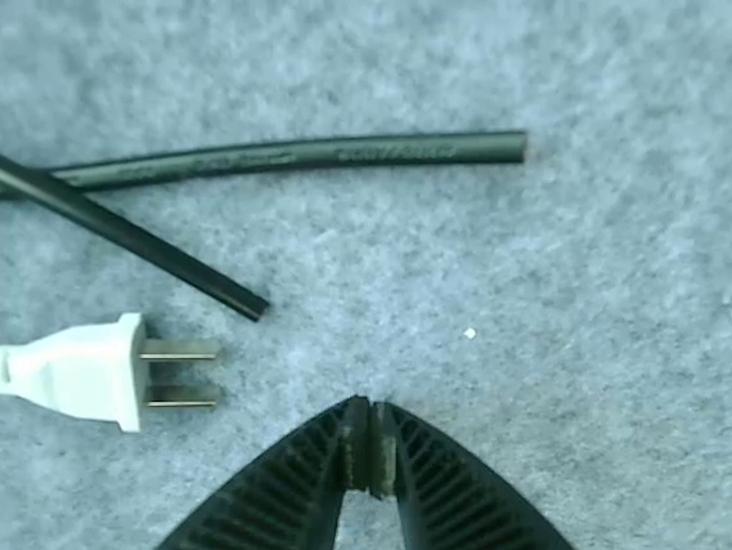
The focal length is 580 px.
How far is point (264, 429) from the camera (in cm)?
13.5
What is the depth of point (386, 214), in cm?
10.9
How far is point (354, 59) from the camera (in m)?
0.097
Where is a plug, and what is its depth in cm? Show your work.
Pixel: (86, 371)
Endpoints: (104, 323), (104, 420)
Apparent size = 420 - 323 = 97 px
Real size ≈ 2.0 cm
Distance = focal length * real size / apparent size = 580 * 2.0 / 97 = 12.0 cm
